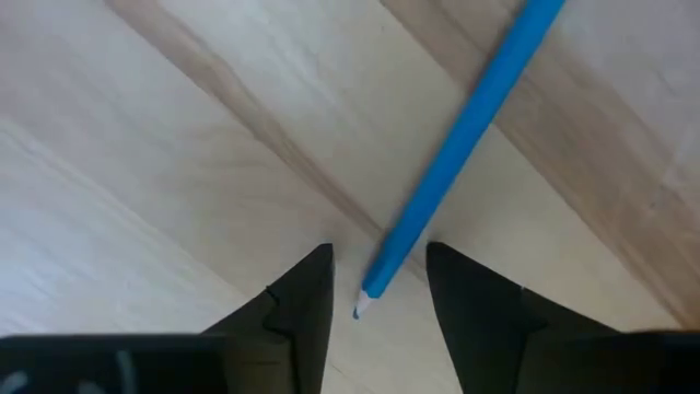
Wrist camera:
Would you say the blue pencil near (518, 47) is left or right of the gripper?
Right.
